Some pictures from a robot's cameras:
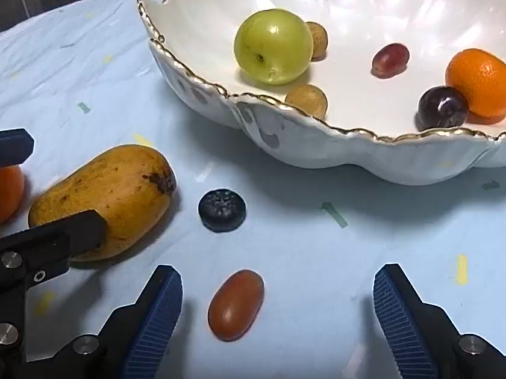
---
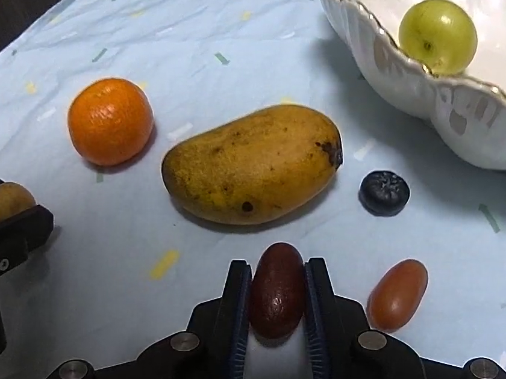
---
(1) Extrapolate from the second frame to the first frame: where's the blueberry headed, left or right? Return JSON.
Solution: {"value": "left"}
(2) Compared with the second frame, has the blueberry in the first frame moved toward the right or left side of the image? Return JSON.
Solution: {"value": "left"}
